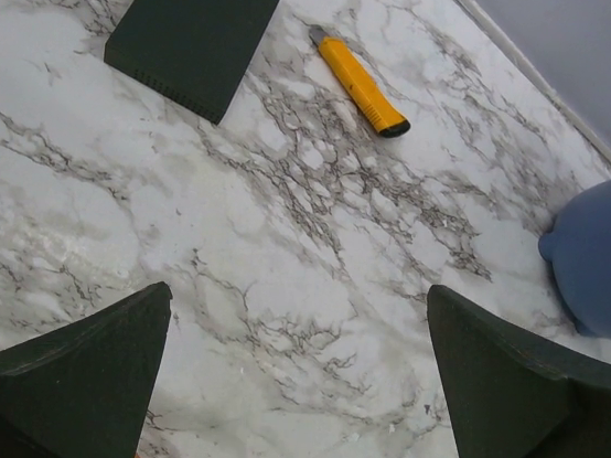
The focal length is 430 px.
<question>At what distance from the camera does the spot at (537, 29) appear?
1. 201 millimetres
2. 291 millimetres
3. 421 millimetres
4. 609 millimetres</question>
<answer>4</answer>
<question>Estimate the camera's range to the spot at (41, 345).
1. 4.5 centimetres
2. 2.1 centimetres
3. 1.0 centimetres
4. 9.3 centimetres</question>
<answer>4</answer>
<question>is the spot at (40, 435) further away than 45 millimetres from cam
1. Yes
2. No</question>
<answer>1</answer>
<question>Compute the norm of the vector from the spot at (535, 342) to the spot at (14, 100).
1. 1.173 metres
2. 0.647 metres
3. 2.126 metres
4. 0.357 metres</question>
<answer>4</answer>
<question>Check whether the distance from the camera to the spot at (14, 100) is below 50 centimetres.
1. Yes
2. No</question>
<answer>1</answer>
